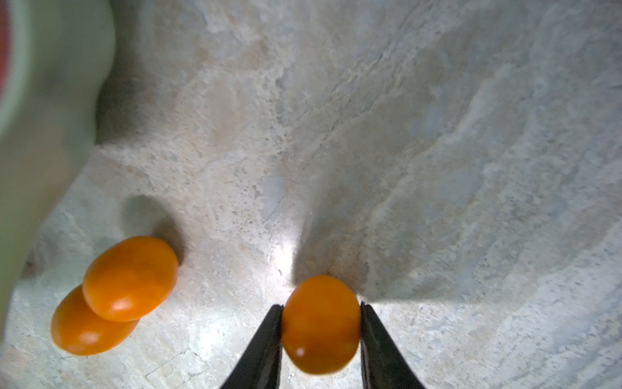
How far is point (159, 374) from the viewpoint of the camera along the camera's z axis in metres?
0.145

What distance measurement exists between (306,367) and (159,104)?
0.111 meters

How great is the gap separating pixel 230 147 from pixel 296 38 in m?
0.046

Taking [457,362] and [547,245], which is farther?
[457,362]

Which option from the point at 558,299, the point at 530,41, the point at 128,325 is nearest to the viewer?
the point at 530,41

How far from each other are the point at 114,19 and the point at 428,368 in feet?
0.640

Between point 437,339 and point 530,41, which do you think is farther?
point 437,339

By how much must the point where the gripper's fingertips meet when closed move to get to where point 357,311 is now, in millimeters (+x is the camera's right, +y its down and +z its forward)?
(16, -6, -8)

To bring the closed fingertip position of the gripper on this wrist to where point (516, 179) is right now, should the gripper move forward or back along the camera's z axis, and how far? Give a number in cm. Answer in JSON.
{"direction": "back", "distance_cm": 1.7}

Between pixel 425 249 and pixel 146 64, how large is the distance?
0.130 meters

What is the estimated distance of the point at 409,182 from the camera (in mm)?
83

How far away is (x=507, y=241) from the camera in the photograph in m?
0.084

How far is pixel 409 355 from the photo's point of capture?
0.108 metres

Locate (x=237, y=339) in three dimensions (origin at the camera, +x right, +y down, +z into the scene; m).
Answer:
(-0.046, 0.079, 0.124)

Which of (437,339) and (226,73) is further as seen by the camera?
(437,339)

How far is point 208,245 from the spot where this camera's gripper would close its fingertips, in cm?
6.0

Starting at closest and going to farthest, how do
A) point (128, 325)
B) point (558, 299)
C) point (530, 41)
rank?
point (530, 41) → point (558, 299) → point (128, 325)

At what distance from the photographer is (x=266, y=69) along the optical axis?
79 millimetres

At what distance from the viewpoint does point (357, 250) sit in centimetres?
9.5

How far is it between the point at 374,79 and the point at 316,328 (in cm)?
8.4

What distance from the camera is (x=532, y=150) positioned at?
0.074 metres

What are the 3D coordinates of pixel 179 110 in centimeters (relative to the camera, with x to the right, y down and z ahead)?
(-5.7, -3.1, 8.8)

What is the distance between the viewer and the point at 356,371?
116mm

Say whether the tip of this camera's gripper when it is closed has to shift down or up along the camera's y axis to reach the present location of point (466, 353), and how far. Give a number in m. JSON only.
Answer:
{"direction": "down", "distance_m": 0.021}

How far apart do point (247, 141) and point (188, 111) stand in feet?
0.088

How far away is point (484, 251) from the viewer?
86mm

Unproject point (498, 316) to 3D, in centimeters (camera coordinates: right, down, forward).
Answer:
(7.6, 5.0, 9.4)
